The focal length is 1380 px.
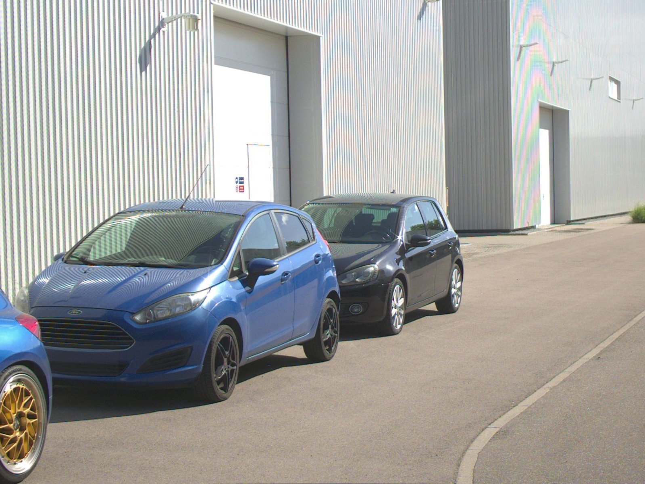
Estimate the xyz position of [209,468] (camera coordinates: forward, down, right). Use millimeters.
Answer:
(7882, 1283, -647)

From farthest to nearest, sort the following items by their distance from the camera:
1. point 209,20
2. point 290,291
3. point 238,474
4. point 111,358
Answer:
point 209,20 > point 290,291 > point 111,358 > point 238,474

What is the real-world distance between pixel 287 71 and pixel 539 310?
32.0ft

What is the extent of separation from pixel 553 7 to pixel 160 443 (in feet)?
136

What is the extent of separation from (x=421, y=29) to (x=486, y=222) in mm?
12488

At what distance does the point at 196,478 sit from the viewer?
24.9 feet

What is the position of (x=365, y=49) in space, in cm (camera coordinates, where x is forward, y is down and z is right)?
(2824, -390, 88)

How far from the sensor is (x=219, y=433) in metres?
9.03

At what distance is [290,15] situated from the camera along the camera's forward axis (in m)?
24.2

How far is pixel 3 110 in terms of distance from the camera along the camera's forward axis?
15.8 meters

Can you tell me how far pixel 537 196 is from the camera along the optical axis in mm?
45072

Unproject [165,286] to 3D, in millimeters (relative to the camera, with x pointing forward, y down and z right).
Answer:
(10033, 322, -1136)

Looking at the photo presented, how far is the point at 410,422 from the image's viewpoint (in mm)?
9497

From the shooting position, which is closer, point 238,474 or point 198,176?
point 238,474

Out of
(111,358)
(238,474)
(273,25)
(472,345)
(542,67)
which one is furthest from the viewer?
(542,67)

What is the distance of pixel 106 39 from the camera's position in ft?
59.1

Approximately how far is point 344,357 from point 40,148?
557cm

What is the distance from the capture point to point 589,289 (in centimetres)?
2128

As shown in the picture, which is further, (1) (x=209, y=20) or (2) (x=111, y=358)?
(1) (x=209, y=20)

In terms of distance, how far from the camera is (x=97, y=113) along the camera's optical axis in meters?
17.8

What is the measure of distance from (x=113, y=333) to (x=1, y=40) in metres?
7.04

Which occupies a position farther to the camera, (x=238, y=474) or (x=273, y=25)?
(x=273, y=25)

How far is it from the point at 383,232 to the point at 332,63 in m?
9.60
